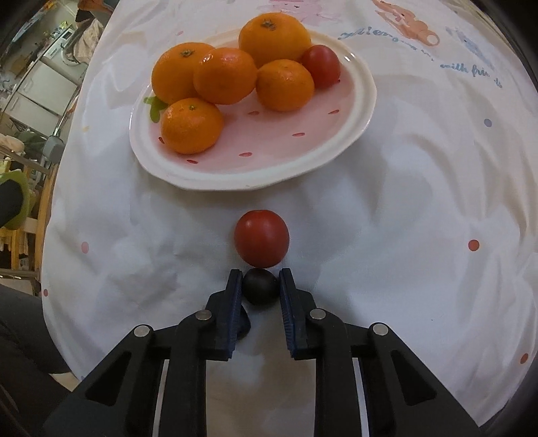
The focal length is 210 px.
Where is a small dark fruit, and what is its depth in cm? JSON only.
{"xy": [261, 286], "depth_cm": 10.5}
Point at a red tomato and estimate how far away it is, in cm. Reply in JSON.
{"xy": [261, 238], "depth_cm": 10.4}
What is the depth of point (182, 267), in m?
0.12
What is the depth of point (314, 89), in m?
0.14
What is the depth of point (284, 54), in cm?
12.0
